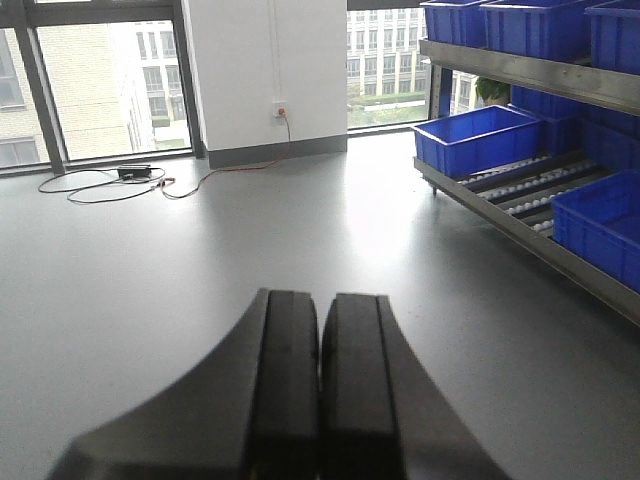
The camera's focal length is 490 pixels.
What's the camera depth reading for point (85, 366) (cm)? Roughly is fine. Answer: 150 centimetres.
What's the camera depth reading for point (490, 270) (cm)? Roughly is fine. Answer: 187 centimetres.
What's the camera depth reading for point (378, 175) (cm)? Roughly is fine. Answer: 287 centimetres.
